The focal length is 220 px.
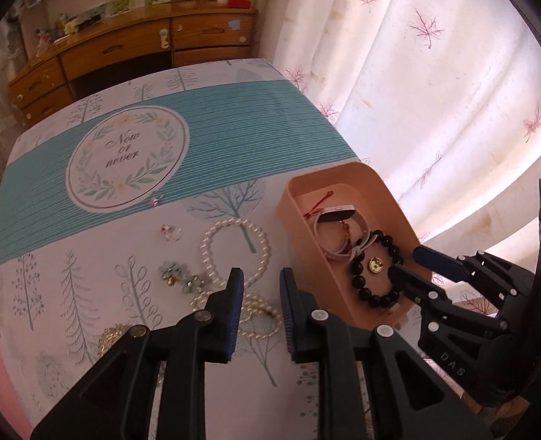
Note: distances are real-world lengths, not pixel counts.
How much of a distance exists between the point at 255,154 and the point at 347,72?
0.358 meters

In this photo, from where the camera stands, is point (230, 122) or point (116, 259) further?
point (230, 122)

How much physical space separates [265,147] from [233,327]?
25.4cm

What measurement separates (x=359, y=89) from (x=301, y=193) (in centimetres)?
27.9

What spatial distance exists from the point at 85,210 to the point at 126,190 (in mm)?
64

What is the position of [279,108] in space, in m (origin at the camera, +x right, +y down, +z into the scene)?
(0.017, -0.189, 0.335)

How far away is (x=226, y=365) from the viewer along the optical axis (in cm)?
16.6

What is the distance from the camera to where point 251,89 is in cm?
35.0

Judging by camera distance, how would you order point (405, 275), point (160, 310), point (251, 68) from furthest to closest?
point (251, 68), point (160, 310), point (405, 275)

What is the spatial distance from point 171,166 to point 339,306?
244 mm

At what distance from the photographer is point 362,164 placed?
245mm

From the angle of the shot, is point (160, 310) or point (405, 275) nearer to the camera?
point (405, 275)

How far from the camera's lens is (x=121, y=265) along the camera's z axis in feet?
0.599

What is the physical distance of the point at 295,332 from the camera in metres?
0.073

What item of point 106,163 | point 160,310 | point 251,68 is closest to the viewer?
point 160,310

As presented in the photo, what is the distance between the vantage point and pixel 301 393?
6.42 inches

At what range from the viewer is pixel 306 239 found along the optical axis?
199 millimetres

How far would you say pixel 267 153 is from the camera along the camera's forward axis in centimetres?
28.2

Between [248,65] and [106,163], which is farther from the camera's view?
[248,65]

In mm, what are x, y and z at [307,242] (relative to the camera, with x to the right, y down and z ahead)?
(34, 21, 198)

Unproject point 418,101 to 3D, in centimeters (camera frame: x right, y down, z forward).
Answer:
(26.1, -20.3, 27.0)

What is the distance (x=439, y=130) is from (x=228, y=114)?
0.361 meters

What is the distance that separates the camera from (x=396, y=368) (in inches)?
1.85
